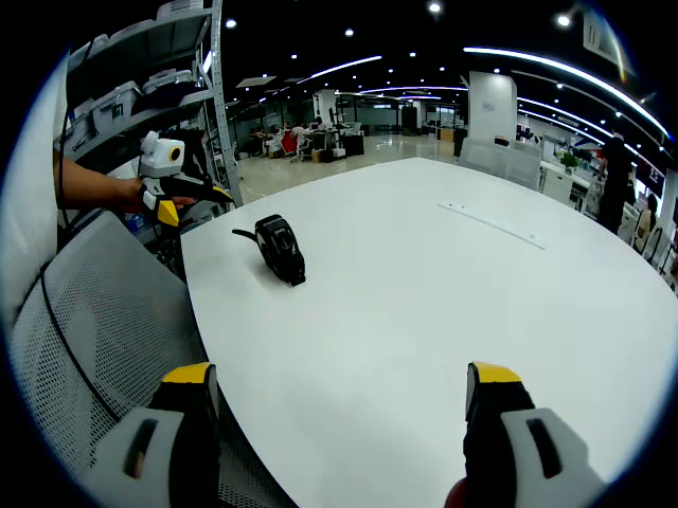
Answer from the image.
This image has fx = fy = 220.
Check: point <332, 405> nearer than 10cm to camera? Yes or no?
No
I'd like the distance from the camera to point <189, 110>.
76.6cm
Let me know the depth of point <461, 357>.
20.4cm
What's the distance from my viewpoint to point <385, 125>?
539.7cm
Find the distance between point <453, 201> and the camera.
55.5cm
